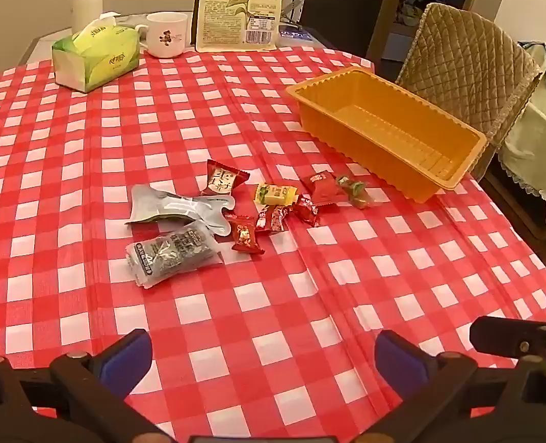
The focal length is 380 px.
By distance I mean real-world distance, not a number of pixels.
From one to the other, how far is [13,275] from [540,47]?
7.813 feet

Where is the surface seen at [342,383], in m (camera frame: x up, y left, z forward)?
(-0.138, -0.061, 0.301)

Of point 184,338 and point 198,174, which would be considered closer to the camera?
point 184,338

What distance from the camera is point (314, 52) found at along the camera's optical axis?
32.62 inches

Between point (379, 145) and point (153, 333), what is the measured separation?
1.128 ft

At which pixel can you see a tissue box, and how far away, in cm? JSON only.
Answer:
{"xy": [96, 55], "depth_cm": 53.9}

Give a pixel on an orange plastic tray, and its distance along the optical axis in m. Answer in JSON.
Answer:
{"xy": [381, 93], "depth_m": 0.631}

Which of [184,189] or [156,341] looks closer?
[156,341]

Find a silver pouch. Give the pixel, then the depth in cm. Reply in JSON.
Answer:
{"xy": [177, 208], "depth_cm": 38.3}

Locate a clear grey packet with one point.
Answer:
(172, 256)

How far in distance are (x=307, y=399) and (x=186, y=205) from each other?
0.224 meters

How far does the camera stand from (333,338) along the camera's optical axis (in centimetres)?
33.0

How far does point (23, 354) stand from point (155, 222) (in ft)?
0.637

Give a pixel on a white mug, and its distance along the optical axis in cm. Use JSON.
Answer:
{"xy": [167, 34], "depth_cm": 65.8}

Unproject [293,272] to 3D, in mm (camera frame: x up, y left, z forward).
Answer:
(-51, -21, 377)

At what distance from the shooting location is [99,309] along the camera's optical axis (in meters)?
0.307

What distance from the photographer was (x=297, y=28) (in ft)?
3.181

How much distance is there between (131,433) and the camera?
5.9 cm

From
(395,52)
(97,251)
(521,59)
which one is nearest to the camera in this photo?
(97,251)

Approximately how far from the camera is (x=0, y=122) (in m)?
0.482

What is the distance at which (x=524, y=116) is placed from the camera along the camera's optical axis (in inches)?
67.16

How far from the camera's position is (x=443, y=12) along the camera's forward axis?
0.957 metres
